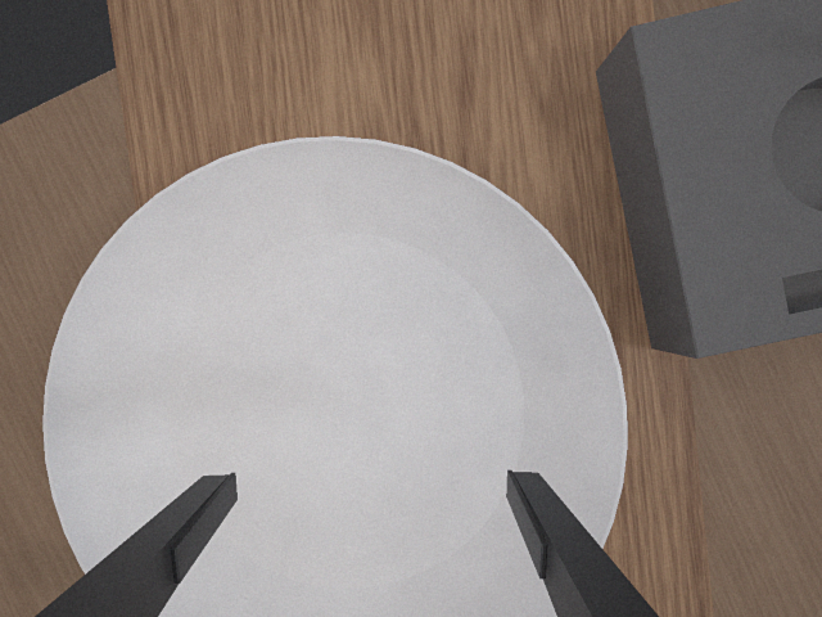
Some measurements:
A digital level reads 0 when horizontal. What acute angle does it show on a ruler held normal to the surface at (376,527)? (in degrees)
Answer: 90
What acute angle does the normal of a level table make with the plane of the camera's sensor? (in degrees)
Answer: 88
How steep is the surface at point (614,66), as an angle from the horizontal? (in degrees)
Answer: 90
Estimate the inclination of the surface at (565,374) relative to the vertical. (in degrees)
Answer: 54
